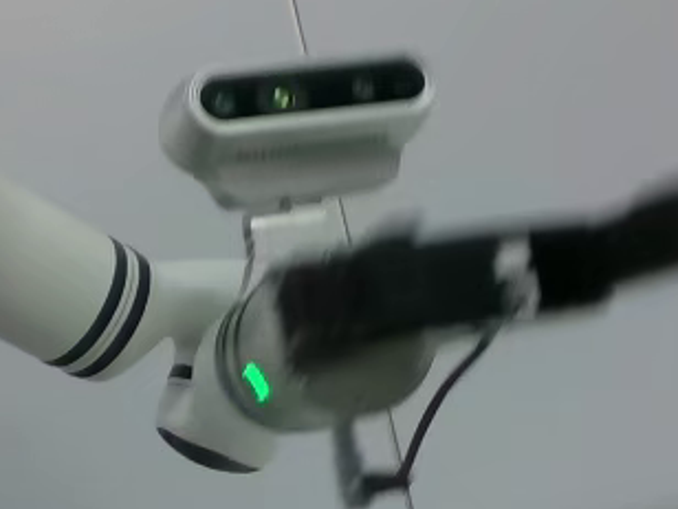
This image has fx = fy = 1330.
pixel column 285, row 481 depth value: 0.838 m.
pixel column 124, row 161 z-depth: 0.824 m.
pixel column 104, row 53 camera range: 0.818 m.
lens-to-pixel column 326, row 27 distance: 0.831 m.
